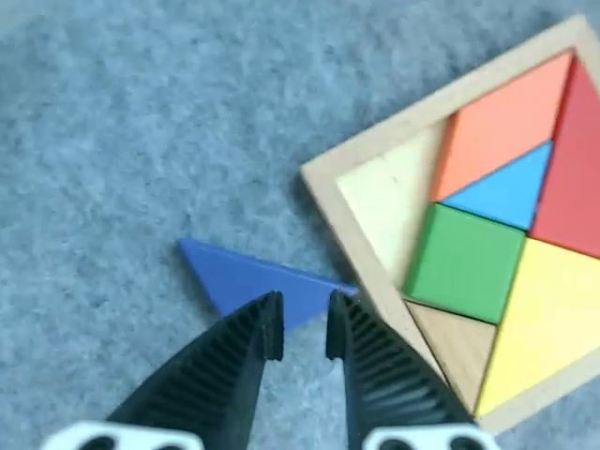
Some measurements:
[request] Checking: how far is the blue triangle at (245, 276) from my camera right now?
[reply] About 0.149m.
[request] What is the distance between the camera and the point at (78, 429)?
[reply] About 0.072m.
[request] How far is the point at (480, 260) from me, looking through this camera?
[reply] About 0.151m.
[request] What's the range from the camera to the point at (244, 286)?
[reply] About 0.149m.
[request] What's the distance from my viewpoint to the point at (583, 238)?
[reply] About 0.155m.
[request] So how far away from us is the tray at (323, 177) in this picture?
[reply] About 0.148m.
[request] What is the Euclidean distance between the tray at (323, 177) and the blue triangle at (245, 276)?
[reply] About 0.044m.
